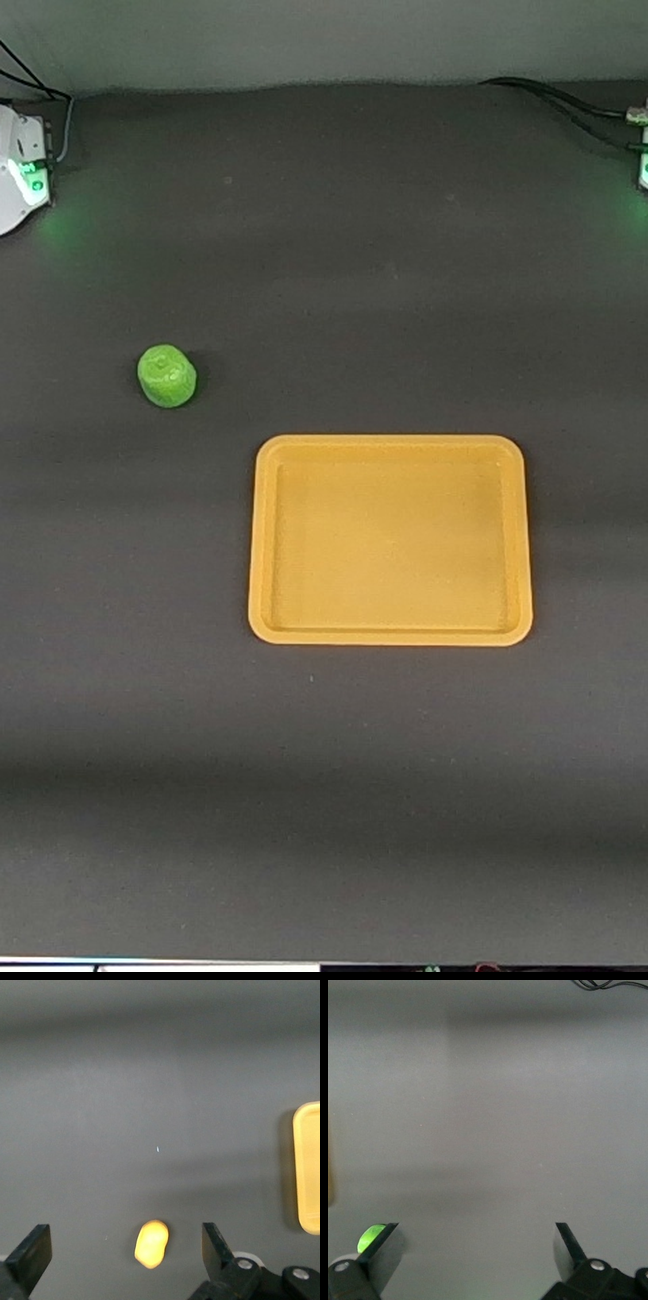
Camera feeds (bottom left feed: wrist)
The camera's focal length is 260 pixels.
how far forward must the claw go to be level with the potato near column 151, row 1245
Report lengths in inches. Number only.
13.0
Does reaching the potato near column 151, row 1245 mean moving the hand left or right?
right
